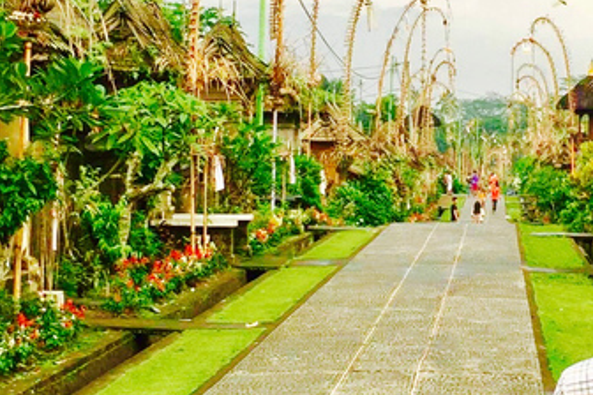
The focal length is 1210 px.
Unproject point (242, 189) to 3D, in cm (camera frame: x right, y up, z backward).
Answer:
(-98, 15, -2219)

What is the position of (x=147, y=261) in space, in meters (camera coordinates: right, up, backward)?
(-1.91, -0.83, -15.66)

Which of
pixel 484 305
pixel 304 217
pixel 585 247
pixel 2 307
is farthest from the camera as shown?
pixel 304 217

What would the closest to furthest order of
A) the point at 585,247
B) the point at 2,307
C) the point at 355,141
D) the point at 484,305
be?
the point at 2,307 → the point at 484,305 → the point at 585,247 → the point at 355,141

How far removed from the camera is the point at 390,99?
48856mm

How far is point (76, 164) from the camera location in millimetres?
17150

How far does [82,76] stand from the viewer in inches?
405

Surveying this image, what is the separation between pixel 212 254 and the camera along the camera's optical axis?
57.1 ft

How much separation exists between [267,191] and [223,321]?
11.3m

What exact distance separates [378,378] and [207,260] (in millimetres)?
7237

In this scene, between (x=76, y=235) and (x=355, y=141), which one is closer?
(x=76, y=235)

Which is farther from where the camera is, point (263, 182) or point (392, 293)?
point (263, 182)

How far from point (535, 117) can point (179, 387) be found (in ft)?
151

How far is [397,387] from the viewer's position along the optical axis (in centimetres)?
962

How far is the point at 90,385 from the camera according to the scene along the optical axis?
10.5 m

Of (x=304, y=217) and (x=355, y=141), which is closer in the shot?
(x=304, y=217)

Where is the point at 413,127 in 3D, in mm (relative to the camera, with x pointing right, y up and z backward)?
(4419, 2625, -45201)

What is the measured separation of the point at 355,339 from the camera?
39.1 ft

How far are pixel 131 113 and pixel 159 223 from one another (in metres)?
5.26

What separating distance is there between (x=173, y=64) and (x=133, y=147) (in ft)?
12.2

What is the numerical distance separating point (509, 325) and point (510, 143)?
6580 centimetres

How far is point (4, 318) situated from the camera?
11.0 meters

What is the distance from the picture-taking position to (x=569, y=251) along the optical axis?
22.1 metres
